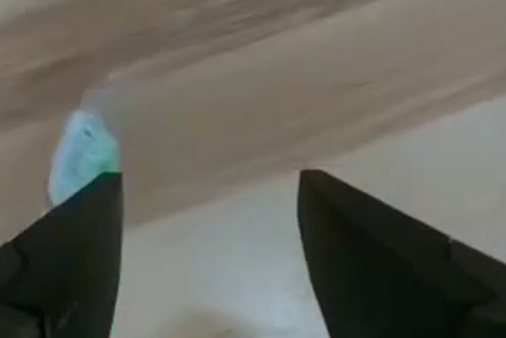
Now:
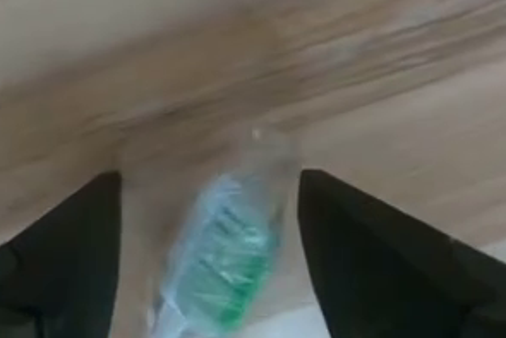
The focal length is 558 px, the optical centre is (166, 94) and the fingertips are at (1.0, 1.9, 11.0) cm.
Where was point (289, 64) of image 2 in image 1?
[143, 28]
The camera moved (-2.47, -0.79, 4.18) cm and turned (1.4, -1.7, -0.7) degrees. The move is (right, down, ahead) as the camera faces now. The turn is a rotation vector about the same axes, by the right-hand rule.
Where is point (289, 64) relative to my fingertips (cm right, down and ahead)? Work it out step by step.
Match in image 1: (143, 28)
Lens distortion: small
Corrected for the turn = (143, 28) rotated by (-1.4, 1.7, 0.7) degrees = (160, 42)
Disparity in x = 160 - 289 = -129 px
Pixels from centre = 160 - 166 = -6 px
Depth = (focal length * move right - pixels from centre * move ahead) / disparity = (558 * (-2.47) - (-6) * 4.18) / (-129) = (-1378.26 - (-25.08)) / (-129) = -1353.18 / (-129) = 10.5 cm
Right of the camera = (x - centre x) * depth / focal length = (289 - 166) * 10.5 / 558 = 2.3 cm
Down from the camera = (y - centre y) * depth / focal length = (64 - 94) * 10.5 / 558 = -0.6 cm
From the fingertips = (right, down, depth) - fingertips = (2.3, -0.6, 10.5) - (1.0, 1.9, 11.0) = (1.3, -2.5, -0.5) cm
Between the fingers? no
